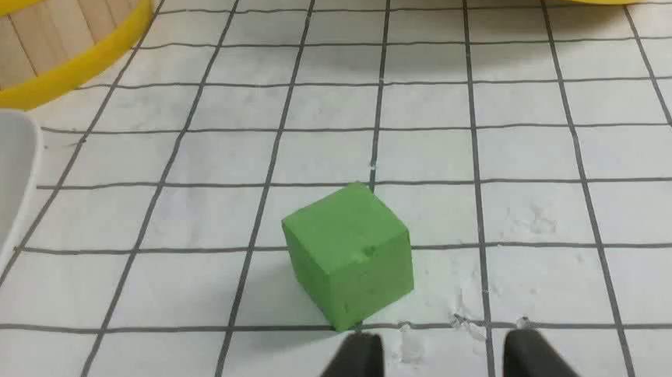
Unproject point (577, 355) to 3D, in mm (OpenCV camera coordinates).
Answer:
(86, 60, 244)

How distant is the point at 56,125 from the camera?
384 millimetres

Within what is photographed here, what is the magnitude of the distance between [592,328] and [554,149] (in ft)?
0.339

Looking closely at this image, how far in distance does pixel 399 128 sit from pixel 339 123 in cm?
3.1

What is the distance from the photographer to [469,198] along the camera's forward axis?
30.9 cm

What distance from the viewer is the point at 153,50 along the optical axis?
1.413ft

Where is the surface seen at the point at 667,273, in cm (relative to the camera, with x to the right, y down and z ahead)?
(13.0, 3.3, 26.6)

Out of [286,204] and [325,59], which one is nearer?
[286,204]

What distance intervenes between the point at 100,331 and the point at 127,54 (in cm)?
20.4

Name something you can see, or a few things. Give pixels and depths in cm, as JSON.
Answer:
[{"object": "green cube", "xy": [349, 254], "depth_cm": 24.5}]

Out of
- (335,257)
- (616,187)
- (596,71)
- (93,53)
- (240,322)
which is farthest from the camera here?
(93,53)

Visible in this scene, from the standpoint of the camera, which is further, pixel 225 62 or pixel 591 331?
pixel 225 62

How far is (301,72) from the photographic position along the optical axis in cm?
39.8

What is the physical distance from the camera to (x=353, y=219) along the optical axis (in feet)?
0.841

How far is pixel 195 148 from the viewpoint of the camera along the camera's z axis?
0.357 meters

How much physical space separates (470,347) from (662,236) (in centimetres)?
9.8

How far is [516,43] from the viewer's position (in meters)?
0.399

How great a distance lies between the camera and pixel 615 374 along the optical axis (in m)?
0.237
